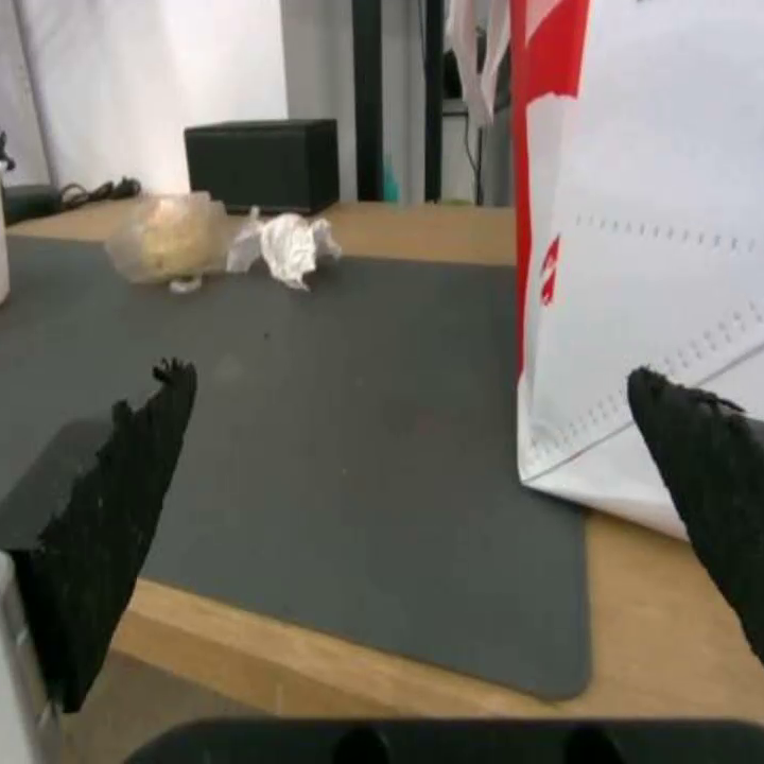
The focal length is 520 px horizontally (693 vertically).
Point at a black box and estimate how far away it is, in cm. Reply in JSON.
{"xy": [276, 166], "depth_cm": 73.4}
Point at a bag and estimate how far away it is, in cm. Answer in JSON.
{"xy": [696, 134], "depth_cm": 17.7}
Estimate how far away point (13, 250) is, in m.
0.645
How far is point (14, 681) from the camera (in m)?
0.058
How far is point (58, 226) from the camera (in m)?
0.762
